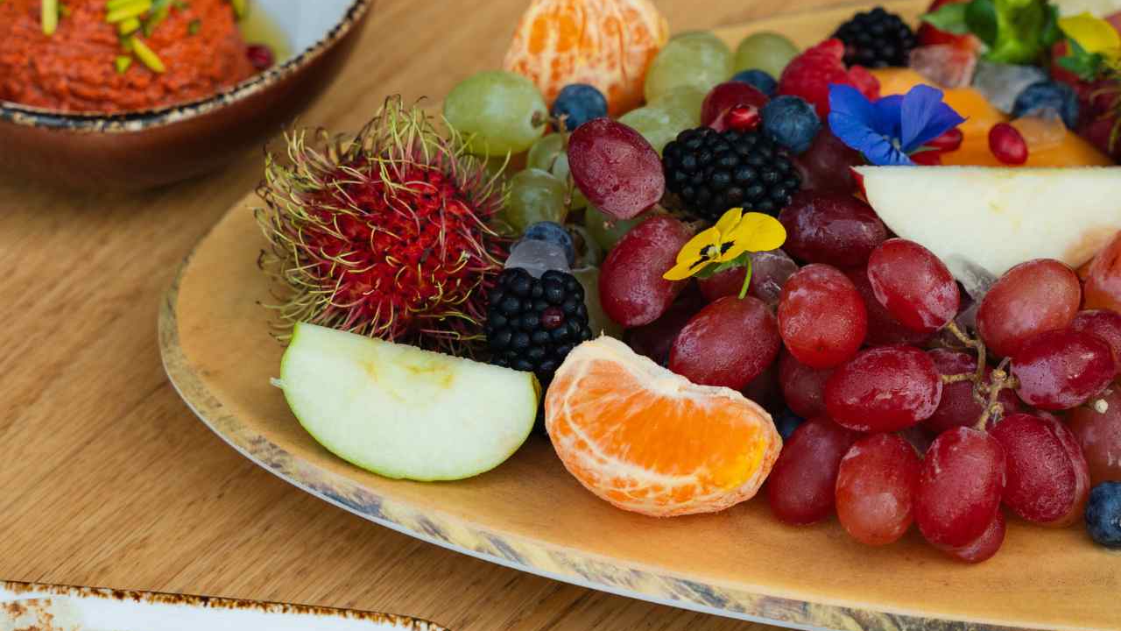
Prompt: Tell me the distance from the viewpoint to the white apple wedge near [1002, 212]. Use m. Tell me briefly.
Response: The depth of the white apple wedge near [1002, 212] is 0.563m.

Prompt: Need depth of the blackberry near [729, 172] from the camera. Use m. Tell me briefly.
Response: The depth of the blackberry near [729, 172] is 0.559m.

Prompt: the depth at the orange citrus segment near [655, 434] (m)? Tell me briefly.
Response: Relative to the camera, the orange citrus segment near [655, 434] sits at a depth of 0.523m.

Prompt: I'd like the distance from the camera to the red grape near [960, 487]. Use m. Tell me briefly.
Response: From the viewpoint of this photo, the red grape near [960, 487] is 0.515m away.

